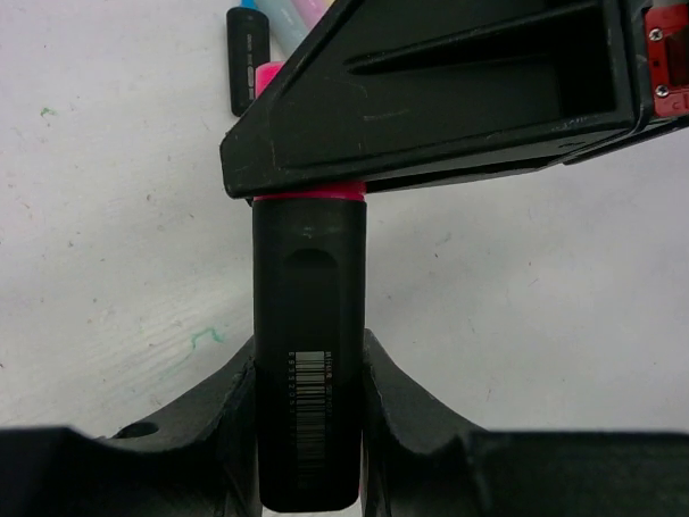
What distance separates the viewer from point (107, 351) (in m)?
0.204

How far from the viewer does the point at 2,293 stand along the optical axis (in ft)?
0.651

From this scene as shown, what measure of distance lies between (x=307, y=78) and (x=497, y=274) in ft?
0.766

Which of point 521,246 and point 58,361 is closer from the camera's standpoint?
point 58,361

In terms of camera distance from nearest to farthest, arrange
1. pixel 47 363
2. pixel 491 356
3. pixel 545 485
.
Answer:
1. pixel 545 485
2. pixel 47 363
3. pixel 491 356

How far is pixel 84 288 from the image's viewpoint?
0.210 meters

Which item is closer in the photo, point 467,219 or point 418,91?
point 418,91

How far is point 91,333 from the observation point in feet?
0.672

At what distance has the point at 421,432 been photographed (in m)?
0.070

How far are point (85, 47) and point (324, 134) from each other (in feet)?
0.768

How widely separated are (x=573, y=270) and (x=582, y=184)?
0.272 ft

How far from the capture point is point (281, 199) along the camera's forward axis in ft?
0.340

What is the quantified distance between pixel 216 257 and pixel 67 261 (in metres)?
0.070

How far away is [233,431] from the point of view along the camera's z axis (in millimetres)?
78

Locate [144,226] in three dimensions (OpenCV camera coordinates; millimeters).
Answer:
(-104, -17, 230)

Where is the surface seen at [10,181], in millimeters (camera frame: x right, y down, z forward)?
(-163, -38, 216)

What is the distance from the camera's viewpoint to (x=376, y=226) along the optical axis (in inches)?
10.92
